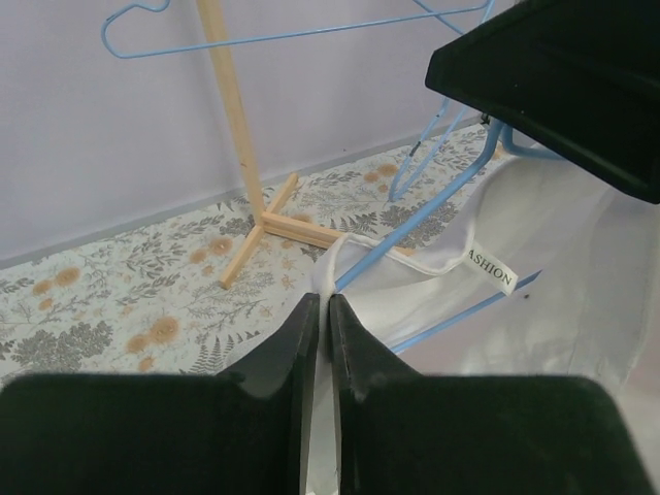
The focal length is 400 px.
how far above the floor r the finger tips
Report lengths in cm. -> 40.6
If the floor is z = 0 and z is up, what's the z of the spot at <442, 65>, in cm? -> 46.8
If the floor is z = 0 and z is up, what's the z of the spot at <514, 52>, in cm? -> 47.7
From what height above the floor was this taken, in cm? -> 53.5
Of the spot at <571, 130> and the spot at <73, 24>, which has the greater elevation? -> spot at <571, 130>
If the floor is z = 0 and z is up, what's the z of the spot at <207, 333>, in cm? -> 0.0
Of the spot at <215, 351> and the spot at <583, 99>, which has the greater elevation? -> spot at <583, 99>
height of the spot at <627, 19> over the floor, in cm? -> 49.1
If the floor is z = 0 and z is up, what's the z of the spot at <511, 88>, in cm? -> 46.7
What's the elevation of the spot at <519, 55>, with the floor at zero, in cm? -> 47.7
